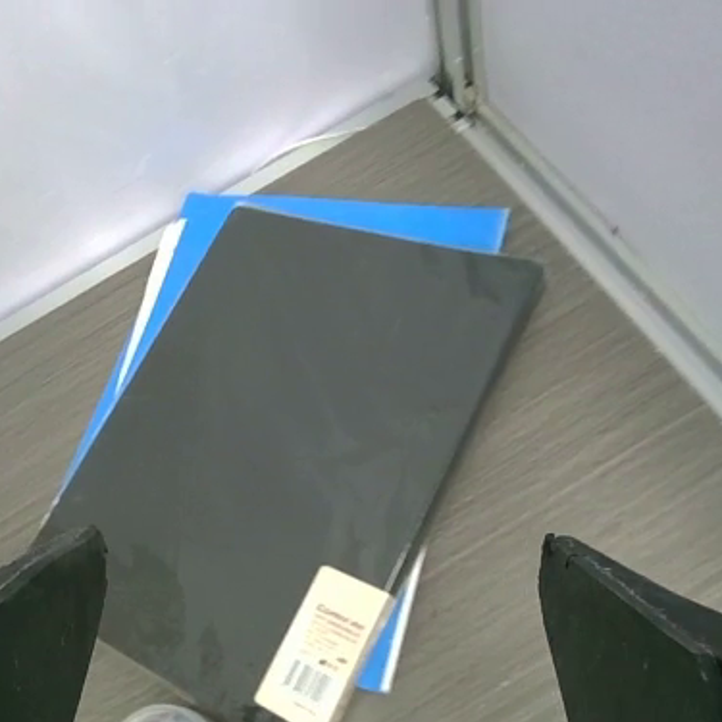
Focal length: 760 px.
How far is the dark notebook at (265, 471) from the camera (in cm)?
46.6
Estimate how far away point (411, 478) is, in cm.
41.2
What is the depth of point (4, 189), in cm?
52.0
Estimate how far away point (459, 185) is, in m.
0.531
